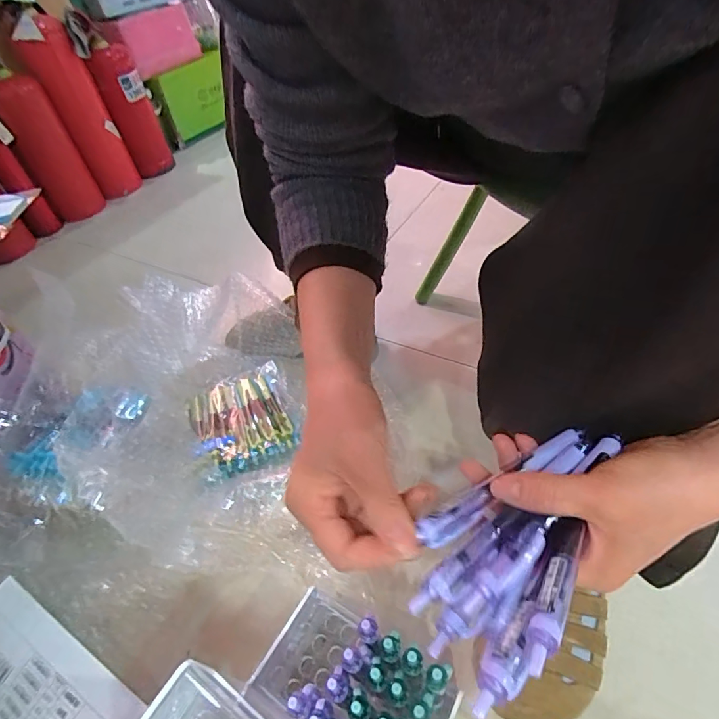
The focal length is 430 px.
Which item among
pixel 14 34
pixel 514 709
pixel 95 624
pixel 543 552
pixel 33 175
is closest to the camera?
pixel 543 552

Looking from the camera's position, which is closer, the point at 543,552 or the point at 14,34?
the point at 543,552

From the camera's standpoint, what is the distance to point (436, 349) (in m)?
0.681

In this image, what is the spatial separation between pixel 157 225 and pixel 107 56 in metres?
0.426

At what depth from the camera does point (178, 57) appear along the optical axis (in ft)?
4.416

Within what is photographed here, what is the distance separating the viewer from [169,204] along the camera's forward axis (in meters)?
1.294

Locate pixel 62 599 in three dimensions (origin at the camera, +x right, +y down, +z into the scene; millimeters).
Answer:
(-295, 238, 429)

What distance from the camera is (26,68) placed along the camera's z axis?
3.357 ft

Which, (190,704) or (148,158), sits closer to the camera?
(190,704)

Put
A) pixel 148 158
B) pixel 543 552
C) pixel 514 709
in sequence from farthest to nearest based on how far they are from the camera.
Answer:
pixel 148 158 → pixel 514 709 → pixel 543 552

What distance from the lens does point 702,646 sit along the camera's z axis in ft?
1.276

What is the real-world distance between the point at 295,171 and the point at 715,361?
0.299m

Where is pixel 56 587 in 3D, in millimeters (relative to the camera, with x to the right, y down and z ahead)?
(-309, 233, 442)

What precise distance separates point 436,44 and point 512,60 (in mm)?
37

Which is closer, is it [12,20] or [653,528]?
[653,528]

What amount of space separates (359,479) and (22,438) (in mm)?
507

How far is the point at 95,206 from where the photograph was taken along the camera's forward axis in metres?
1.193

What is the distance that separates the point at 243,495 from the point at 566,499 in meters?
0.359

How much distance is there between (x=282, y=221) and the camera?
35.3 centimetres

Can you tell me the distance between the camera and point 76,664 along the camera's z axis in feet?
1.297

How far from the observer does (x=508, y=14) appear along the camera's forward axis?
0.602ft

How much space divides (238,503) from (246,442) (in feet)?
0.265

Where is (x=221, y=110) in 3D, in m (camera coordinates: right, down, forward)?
(-0.481, -0.866, 1.504)
